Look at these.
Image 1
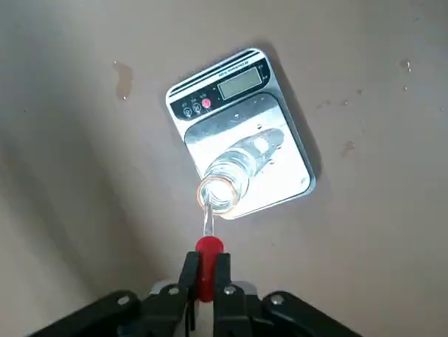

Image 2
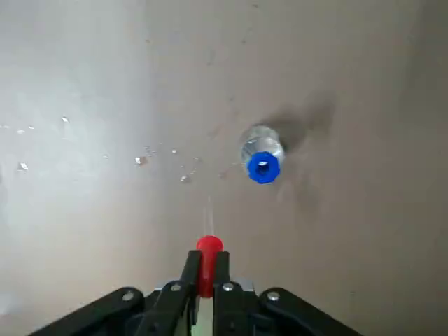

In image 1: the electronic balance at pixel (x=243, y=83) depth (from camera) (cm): 36
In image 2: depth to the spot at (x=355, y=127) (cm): 38
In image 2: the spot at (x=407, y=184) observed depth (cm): 41
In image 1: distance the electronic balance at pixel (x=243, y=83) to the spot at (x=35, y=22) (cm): 33
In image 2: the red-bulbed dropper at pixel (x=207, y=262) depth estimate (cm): 14
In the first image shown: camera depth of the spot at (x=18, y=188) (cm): 51
